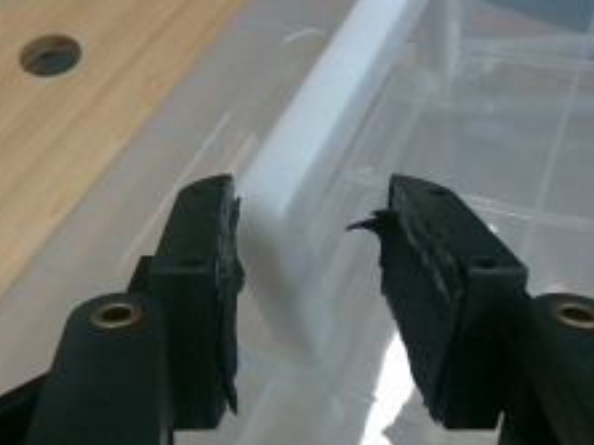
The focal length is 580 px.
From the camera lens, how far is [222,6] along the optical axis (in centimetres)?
51.3

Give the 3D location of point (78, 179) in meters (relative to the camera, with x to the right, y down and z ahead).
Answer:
(-0.155, -0.030, 0.401)

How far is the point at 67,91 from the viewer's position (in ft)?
1.456

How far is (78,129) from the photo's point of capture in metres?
0.426

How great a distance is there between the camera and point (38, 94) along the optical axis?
1.443 feet

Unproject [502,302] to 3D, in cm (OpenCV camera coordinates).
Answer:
(2.8, 1.1, 7.9)

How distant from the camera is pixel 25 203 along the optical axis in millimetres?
387

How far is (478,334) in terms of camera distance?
3.12 inches

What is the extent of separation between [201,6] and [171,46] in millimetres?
57

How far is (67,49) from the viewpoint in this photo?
1.549 ft

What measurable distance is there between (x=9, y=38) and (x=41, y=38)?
0.026m

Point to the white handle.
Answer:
(358, 115)

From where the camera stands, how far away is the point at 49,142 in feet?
1.366

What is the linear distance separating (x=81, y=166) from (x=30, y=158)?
1.49 inches
